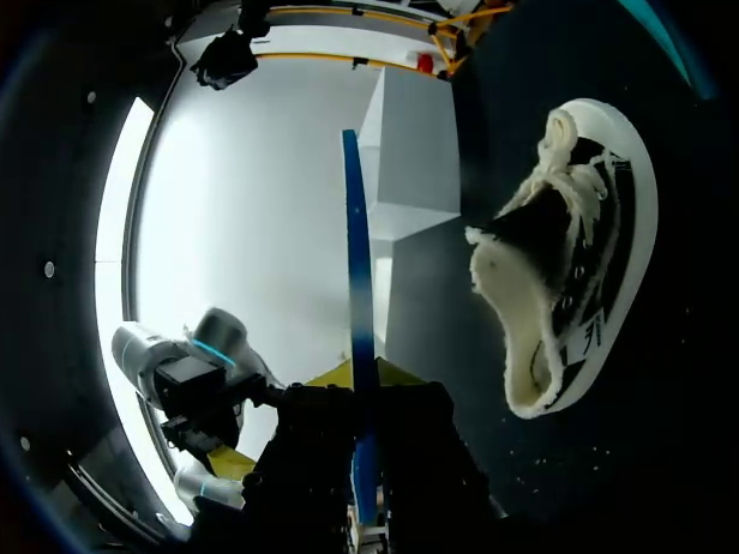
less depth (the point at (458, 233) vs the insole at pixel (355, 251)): The insole at pixel (355, 251).
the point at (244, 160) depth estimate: 147 cm.
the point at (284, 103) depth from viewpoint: 149 cm.
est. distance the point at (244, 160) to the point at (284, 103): 54 cm.
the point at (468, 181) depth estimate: 36 cm.
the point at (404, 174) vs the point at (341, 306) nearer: The point at (404, 174).
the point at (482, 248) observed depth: 17 cm.
